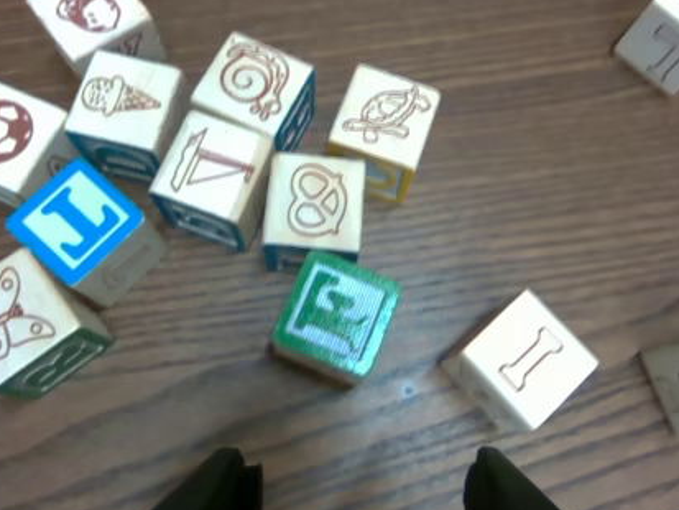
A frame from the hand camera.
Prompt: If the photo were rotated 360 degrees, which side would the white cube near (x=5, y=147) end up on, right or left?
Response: left

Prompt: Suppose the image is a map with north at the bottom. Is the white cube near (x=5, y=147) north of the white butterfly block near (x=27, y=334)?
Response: no

